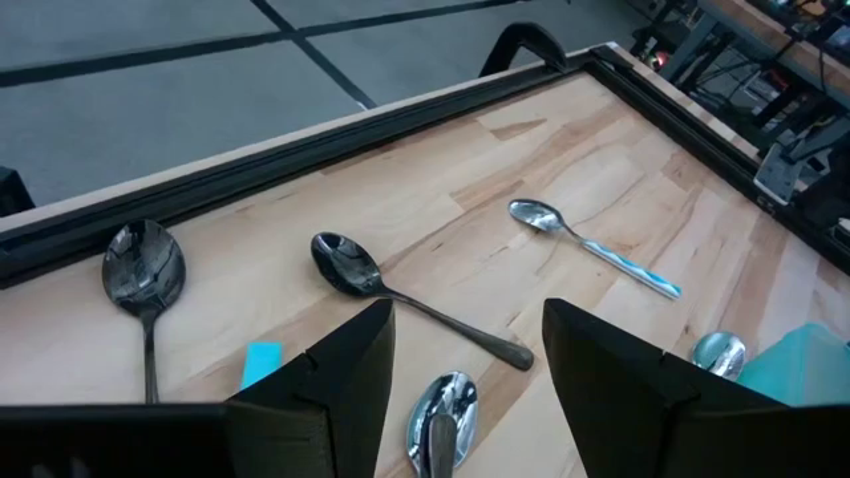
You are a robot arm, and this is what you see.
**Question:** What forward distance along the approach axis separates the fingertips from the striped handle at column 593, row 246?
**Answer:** 27.7 centimetres

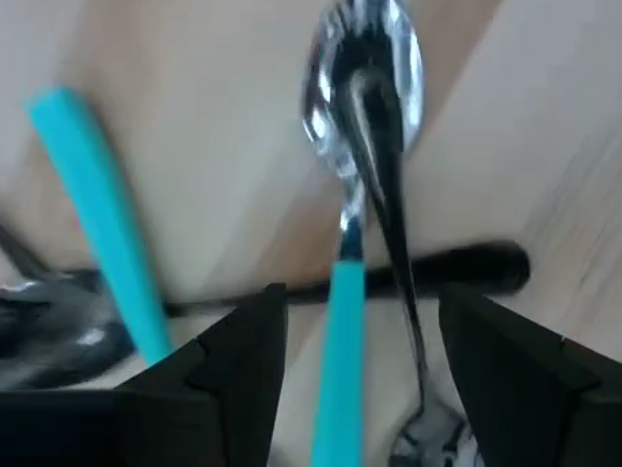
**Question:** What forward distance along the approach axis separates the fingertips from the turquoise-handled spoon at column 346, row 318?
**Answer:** 3.1 centimetres

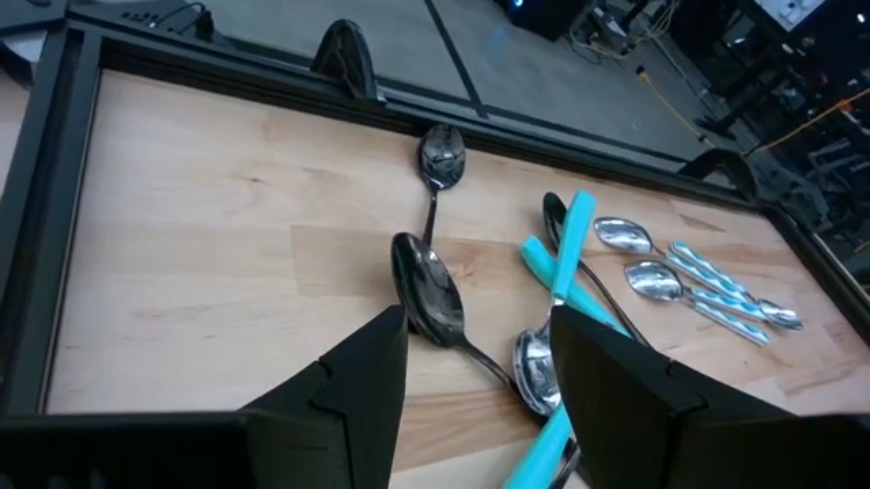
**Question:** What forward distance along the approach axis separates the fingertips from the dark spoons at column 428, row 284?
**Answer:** 11.4 centimetres

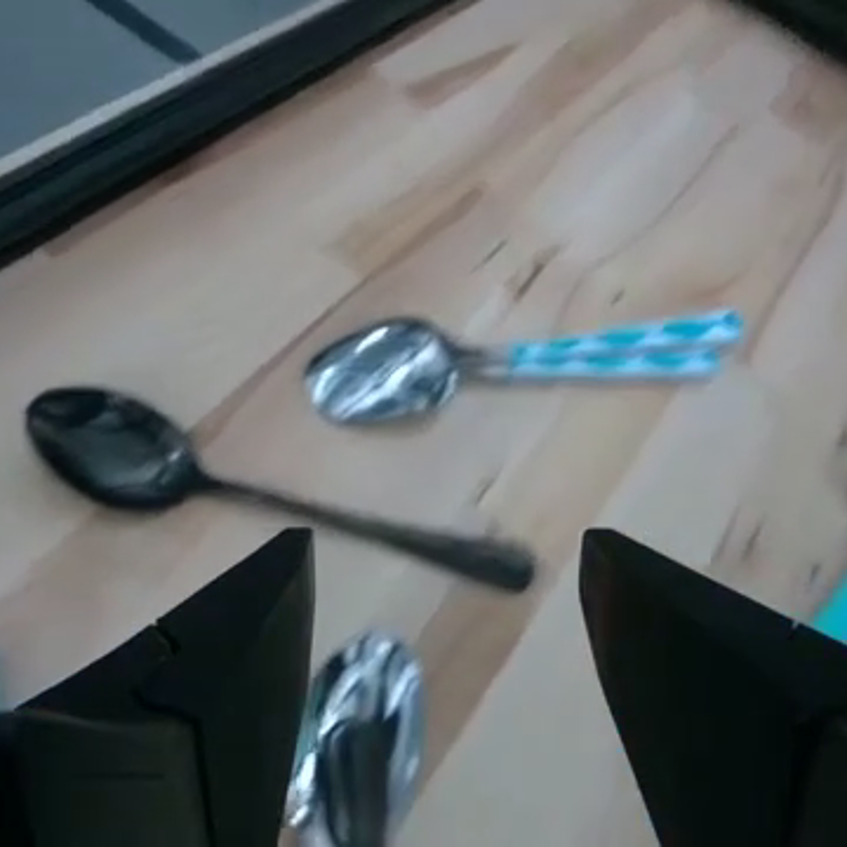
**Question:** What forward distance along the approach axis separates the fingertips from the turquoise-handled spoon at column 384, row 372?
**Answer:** 17.6 centimetres

